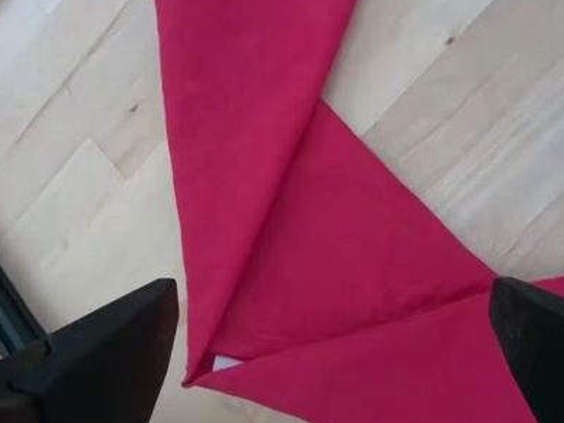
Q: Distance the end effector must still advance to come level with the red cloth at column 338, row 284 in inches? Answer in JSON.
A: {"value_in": 5}
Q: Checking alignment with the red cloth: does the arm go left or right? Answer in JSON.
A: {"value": "right"}
